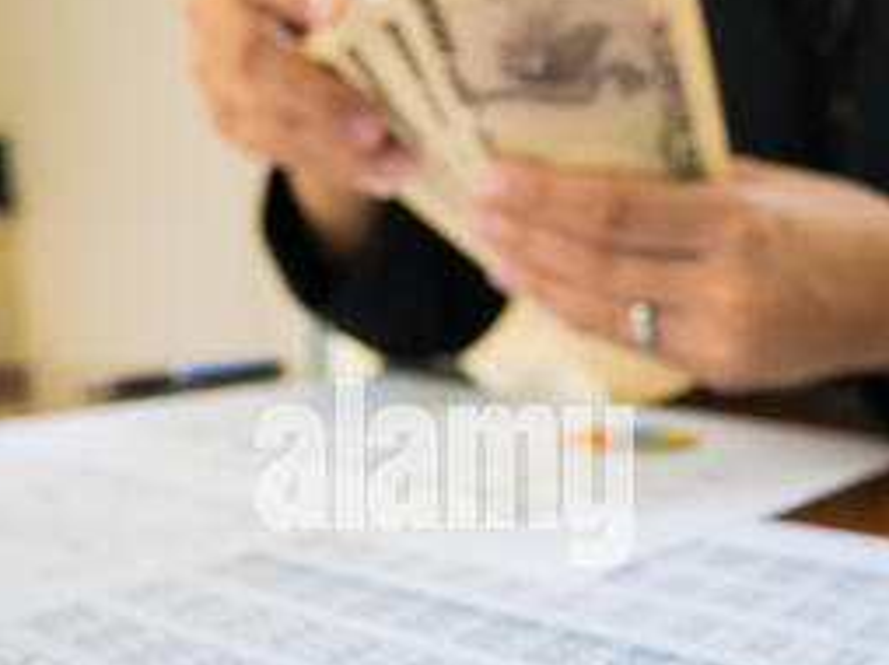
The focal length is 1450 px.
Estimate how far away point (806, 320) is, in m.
0.391
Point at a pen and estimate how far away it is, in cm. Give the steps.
Position in the image: (190, 379)
Endpoints: (99, 393), (281, 369)
Size in pixels = √((281 - 99)² + (393 - 369)²) = 184 px
True size ≈ 6.7 cm
Distance from the camera = focal length · true size / size in pixels = 1450 · 6.7 / 184 = 52.8 cm
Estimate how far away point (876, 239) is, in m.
0.391
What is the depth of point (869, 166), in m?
0.486
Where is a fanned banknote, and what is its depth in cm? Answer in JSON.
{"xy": [547, 78], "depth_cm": 37.8}
